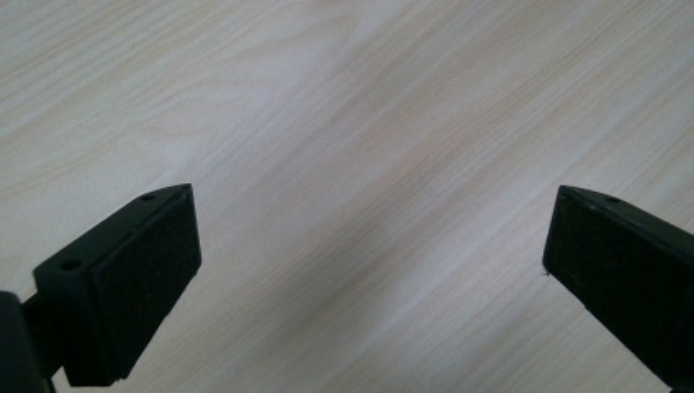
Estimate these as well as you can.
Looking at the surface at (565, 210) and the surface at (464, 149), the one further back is the surface at (464, 149).
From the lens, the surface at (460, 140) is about 18.1 centimeters away.
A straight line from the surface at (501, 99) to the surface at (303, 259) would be 13.1 centimeters long.
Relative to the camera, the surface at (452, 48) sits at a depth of 19.0 centimeters.
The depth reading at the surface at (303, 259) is 16.7 centimeters.
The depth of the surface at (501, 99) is 18.6 centimeters.
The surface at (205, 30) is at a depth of 18.3 centimeters.
